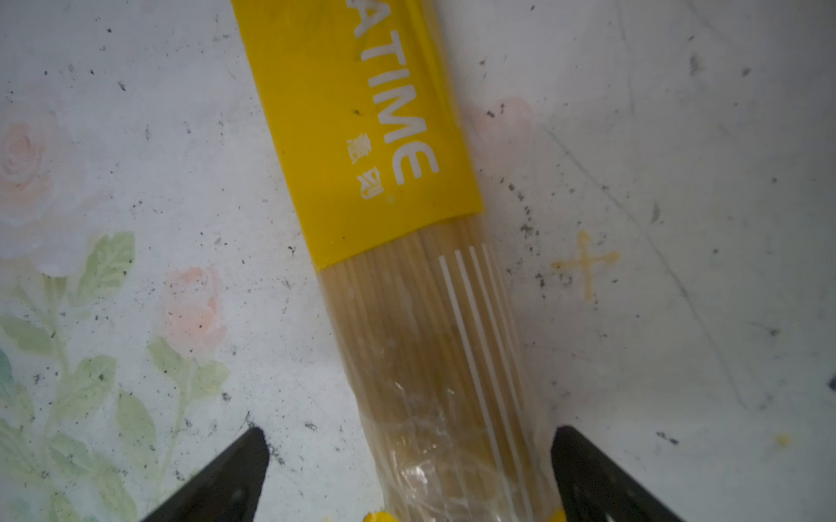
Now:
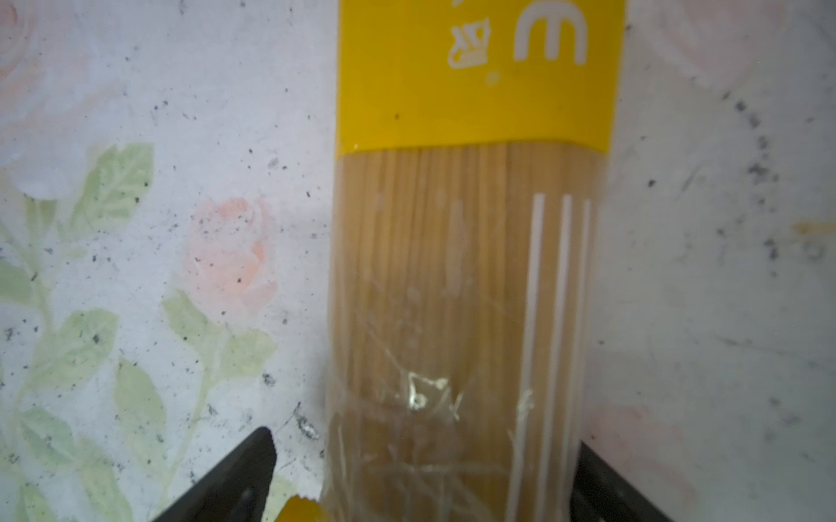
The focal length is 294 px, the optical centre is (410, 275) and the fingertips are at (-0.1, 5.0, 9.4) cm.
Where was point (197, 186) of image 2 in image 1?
[166, 260]
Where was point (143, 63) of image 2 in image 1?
[123, 175]
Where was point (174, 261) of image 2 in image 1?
[154, 315]
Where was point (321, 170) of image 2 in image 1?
[250, 244]
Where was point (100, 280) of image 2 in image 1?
[102, 333]
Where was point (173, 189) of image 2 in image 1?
[150, 264]
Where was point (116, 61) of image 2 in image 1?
[104, 174]
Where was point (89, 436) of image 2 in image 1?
[100, 451]
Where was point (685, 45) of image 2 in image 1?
[475, 149]
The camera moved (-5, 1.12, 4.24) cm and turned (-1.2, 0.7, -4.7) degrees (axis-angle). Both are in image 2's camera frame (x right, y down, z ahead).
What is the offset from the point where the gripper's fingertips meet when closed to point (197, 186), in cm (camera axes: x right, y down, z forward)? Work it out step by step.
In image 1: (166, 260)
Lens distortion: small, but non-square pixels can throw off triangulation
Depth by eye: about 11.8 cm
Right of the camera: about -8.6 cm
Down from the camera: about -3.4 cm
From the fingertips = (right, down, depth) - fingertips = (-8.6, -3.4, 11.8) - (-0.1, 5.0, 9.4) = (-8.5, -8.4, 2.4) cm
Between the fingers? no
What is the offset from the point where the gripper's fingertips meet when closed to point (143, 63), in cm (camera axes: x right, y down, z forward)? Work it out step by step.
In image 1: (123, 175)
Lens distortion: small
With the camera's turn undone = (123, 175) rotated by (1.2, -0.7, 4.7) degrees = (123, 143)
Shift in y = 143 - 63 = 80 px
Pixels from centre = 143 - 275 = -132 px
Depth = (focal length * move down - pixels from centre * move ahead) / shift = (294 * 1.12 - (-132) * 4.24) / 80 = (329.28 - (-559.68)) / 80 = 888.96 / 80 = 11.1 cm
Right of the camera: about -10.1 cm
Down from the camera: about -7.6 cm
From the fingertips = (right, down, depth) - fingertips = (-10.1, -7.6, 11.1) - (-0.1, 5.0, 9.4) = (-10.0, -12.6, 1.7) cm
Between the fingers? no
